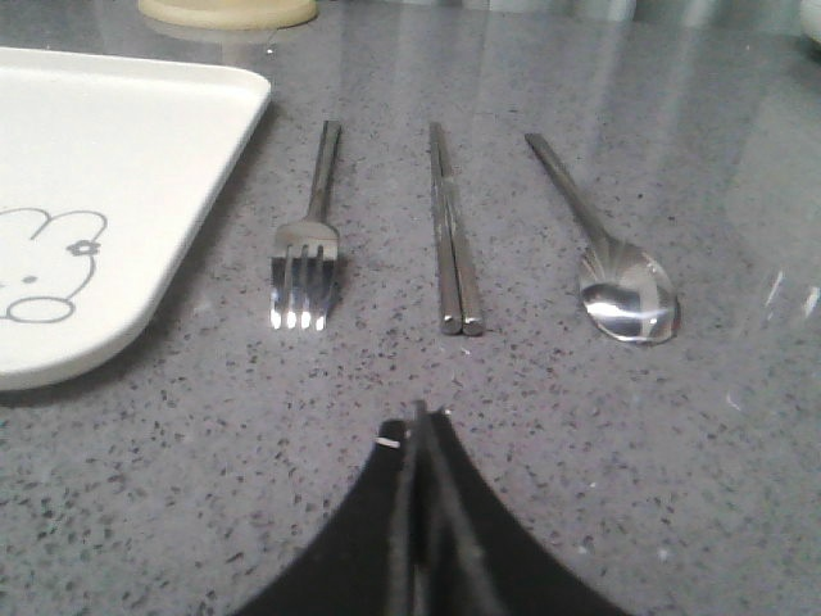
Which sits closer to the frame's right border: the fork @ (309, 245) or the spoon @ (609, 257)? -> the spoon
In a mirror-image copy of the picture, is the fork @ (309, 245) farther right than the spoon @ (609, 257)? -> yes
